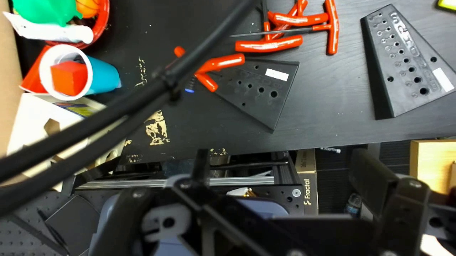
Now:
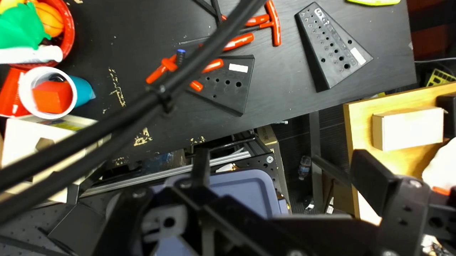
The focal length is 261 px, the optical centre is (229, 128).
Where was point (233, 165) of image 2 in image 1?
[248, 191]
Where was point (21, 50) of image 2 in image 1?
[52, 27]
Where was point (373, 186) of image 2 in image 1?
on the gripper
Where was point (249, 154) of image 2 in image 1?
[273, 181]
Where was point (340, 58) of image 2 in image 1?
[416, 79]
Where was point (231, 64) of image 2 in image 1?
[268, 70]
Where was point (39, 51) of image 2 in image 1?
[68, 29]
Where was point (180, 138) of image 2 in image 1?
[199, 146]
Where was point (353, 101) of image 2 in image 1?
[426, 139]
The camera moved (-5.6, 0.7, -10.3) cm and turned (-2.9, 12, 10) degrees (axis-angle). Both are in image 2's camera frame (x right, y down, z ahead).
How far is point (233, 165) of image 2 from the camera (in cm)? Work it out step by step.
Same point in image 1: (248, 191)
Lens distortion: small
With the camera's turn undone = (248, 191) rotated by (2.9, -12, -10) degrees = (203, 178)
Parallax in x = 203 - 233 = -30 px
Pixels from centre = 203 - 229 = -26 px
Depth = (focal length × move right - pixels from centre × move ahead) / parallax = (261 × (-5.6) - (-26) × (-10.3)) / (-30) = (-1461.6 - 267.8) / (-30) = -1729.4 / (-30) = 57.6 cm
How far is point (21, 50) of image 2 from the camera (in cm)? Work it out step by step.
Same point in image 1: (52, 27)
Lens distortion: small
With the camera's turn undone = (52, 27) rotated by (2.9, -12, -10) degrees = (-69, 34)
Parallax in x = -69 - 21 = -90 px
Pixels from centre = -69 - 229 = -298 px
Depth = (focal length × move right - pixels from centre × move ahead) / parallax = (261 × (-5.6) - (-298) × (-10.3)) / (-90) = (-1461.6 - 3069.4) / (-90) = -4531 / (-90) = 50.3 cm
